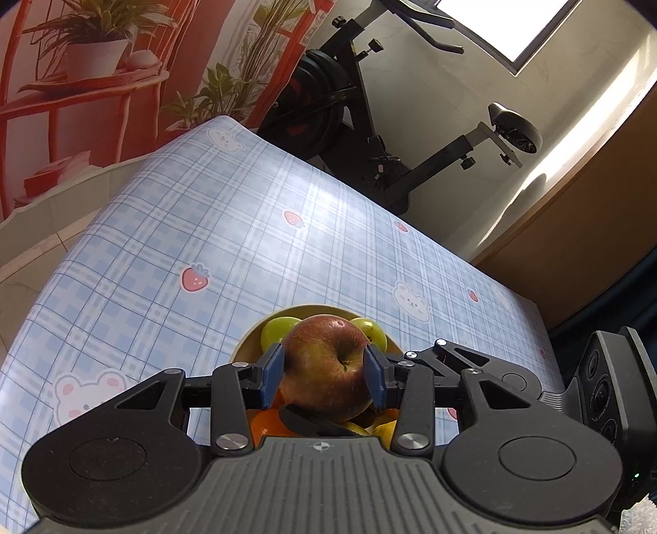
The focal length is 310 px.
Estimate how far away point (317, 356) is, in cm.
14.7
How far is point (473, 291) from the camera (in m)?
0.514
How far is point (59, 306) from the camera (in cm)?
17.1
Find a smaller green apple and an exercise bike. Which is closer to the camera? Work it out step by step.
Smaller green apple: at (377, 332), depth ≈ 25.9 cm
Exercise bike: at (304, 123), depth ≈ 107.8 cm
Compare the depths: 25.9 < 107.8
Closer: smaller green apple
